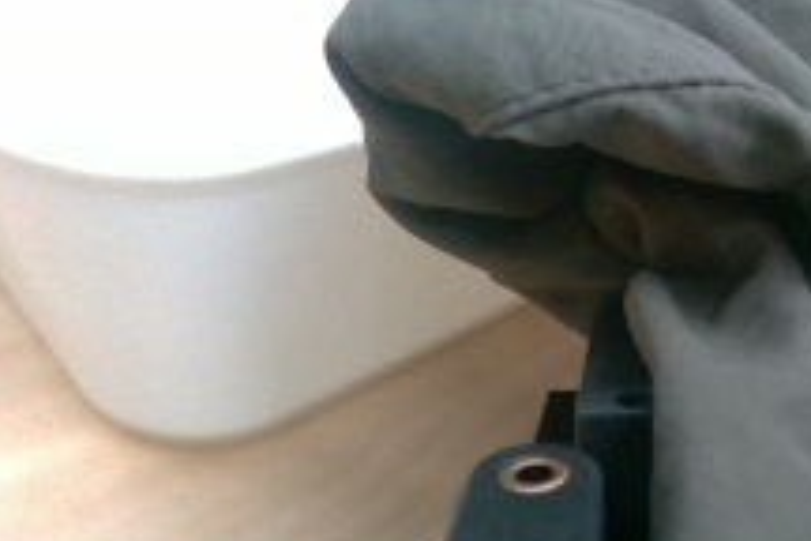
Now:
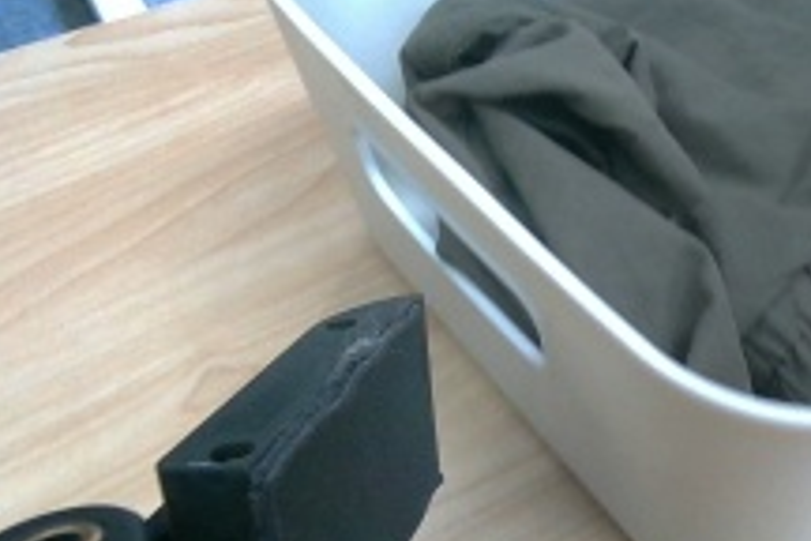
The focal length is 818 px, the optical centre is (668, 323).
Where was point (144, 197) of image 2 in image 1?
out of view
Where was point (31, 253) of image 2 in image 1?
out of view
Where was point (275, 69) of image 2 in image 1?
out of view
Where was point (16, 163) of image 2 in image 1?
out of view
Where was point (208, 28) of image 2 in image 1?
out of view
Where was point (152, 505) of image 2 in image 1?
out of view
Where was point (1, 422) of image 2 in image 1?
out of view
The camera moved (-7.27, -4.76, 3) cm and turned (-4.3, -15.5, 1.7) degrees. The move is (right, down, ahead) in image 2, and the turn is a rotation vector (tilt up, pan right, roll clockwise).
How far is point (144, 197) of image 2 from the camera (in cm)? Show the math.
Same point in image 1: out of view, so can't triangulate
Depth by eye ≈ 26.3 cm
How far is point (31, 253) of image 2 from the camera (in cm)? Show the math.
Same point in image 1: out of view, so can't triangulate
Depth by eye ≈ 24.7 cm
